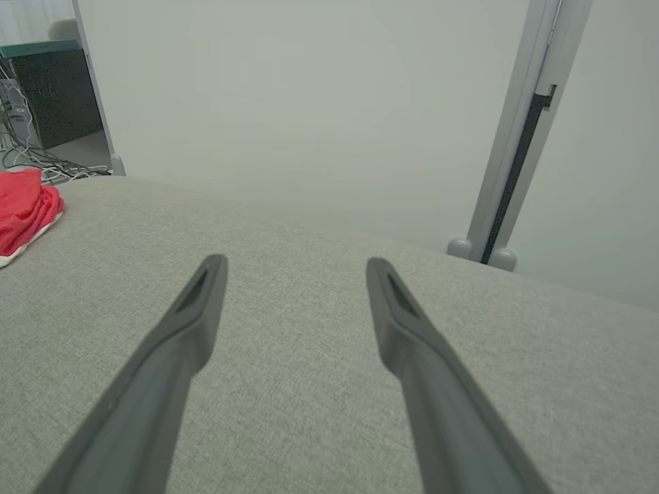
Q: For this photo, is the spot at [267, 81] or the spot at [234, 429] closer to the camera? Answer in a sentence.
A: It's the spot at [234, 429].
Q: How far is the spot at [450, 104] from the spot at [75, 127]? Answer in a sentence.
A: It comes to 206.6 cm.
Q: How far into the scene is the spot at [75, 127], counting from the camera? Tell me briefly.
A: 181.6 cm, roughly.
Q: I need the actual distance from the spot at [507, 168] to the spot at [573, 67], not the on-screen one. Tell me briefly.
A: Approximately 15.4 cm.
Q: I'd like the distance from the camera to the spot at [507, 168]. Tell me briefly.
A: Roughly 57.3 cm.
Q: Give me the range from the camera to the spot at [450, 104]. Answer in a sentence.
A: The depth is 55.9 cm.
